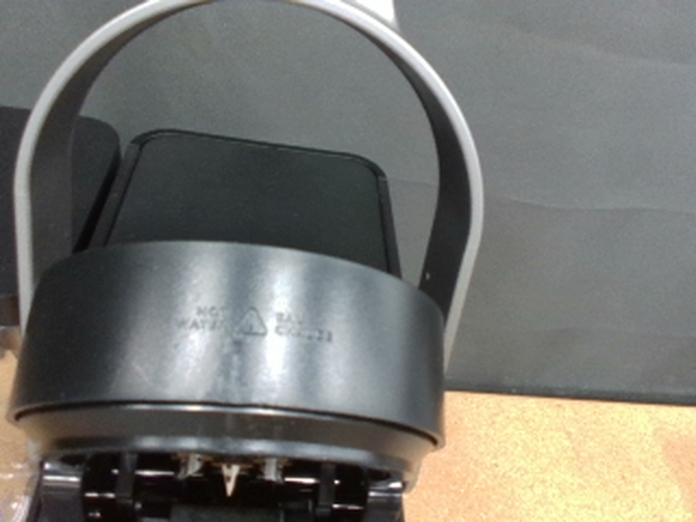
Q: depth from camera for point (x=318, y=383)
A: 130 millimetres
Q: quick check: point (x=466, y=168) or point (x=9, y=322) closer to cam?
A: point (x=466, y=168)
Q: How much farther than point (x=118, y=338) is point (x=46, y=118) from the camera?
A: 35 millimetres
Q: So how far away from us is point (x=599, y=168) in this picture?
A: 537 millimetres
